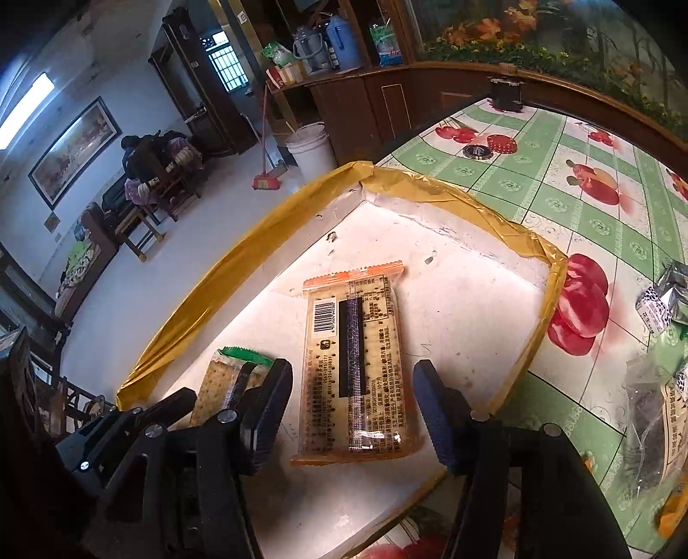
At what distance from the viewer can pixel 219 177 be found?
2.67 metres

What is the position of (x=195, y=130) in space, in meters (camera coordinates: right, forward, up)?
(-2.416, 2.995, 2.592)

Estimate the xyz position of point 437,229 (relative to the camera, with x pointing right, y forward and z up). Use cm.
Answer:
(6.6, 18.9, 5.1)

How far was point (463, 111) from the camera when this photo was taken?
32.5 centimetres

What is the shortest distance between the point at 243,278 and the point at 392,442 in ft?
0.52

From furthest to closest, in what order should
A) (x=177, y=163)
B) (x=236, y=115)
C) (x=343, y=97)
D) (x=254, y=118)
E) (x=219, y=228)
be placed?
(x=254, y=118), (x=236, y=115), (x=177, y=163), (x=219, y=228), (x=343, y=97)

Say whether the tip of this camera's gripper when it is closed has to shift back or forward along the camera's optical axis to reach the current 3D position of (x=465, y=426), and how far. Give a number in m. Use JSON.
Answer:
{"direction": "back", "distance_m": 0.063}

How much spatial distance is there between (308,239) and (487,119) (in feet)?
1.12

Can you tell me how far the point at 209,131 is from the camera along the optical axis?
2863 millimetres

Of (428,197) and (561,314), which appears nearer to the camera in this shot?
(561,314)

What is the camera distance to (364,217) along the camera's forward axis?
8.74 inches

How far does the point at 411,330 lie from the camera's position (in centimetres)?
15.8

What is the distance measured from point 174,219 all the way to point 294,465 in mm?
3123

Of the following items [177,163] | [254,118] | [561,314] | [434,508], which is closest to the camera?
[434,508]

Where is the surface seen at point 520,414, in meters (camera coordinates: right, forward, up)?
(0.092, 0.112, -0.064)

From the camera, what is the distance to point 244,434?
71mm

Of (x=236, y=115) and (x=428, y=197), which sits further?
(x=236, y=115)

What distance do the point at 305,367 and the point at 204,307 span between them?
0.10m

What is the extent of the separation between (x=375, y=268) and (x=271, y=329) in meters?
0.09

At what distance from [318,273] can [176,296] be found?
1815 millimetres

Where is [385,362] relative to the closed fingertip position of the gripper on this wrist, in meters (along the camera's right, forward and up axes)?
(0.016, 0.004, 0.002)

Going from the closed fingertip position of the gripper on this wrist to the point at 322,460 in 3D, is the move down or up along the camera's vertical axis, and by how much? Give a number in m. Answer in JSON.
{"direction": "down", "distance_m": 0.046}

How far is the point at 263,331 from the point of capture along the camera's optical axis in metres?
0.19

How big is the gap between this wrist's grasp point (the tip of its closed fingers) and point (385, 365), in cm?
1.7

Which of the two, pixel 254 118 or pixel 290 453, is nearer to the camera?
pixel 290 453

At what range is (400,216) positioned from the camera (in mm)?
210

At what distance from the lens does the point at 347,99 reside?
1.10 metres
